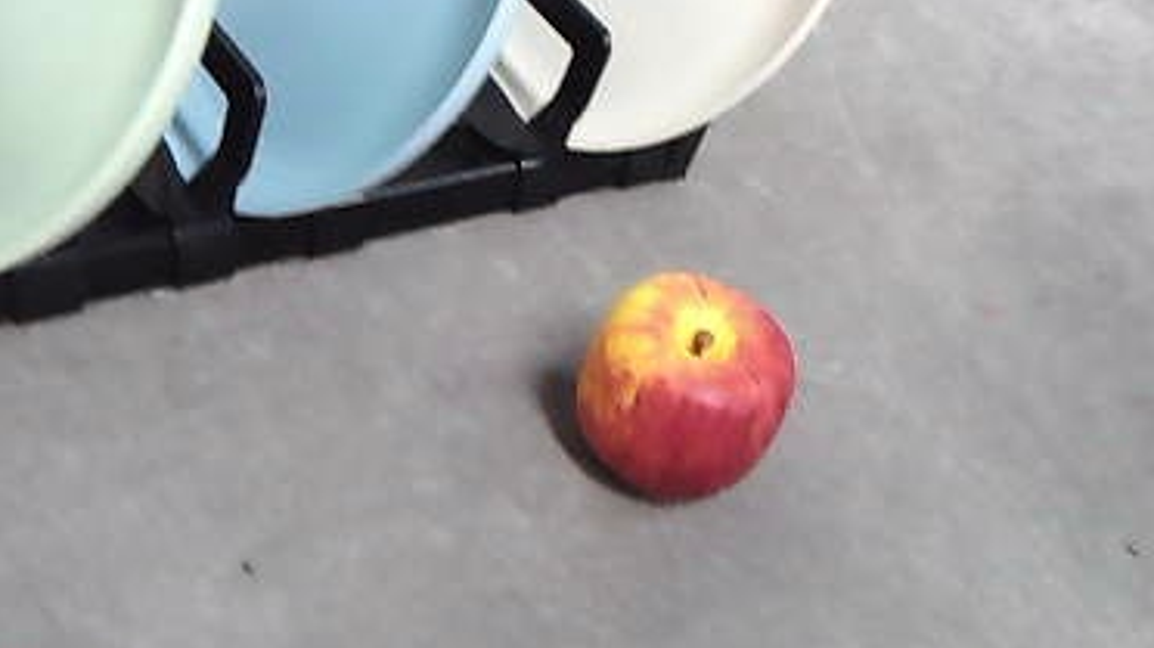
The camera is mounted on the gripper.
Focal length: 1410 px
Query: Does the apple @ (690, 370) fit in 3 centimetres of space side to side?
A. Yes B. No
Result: B
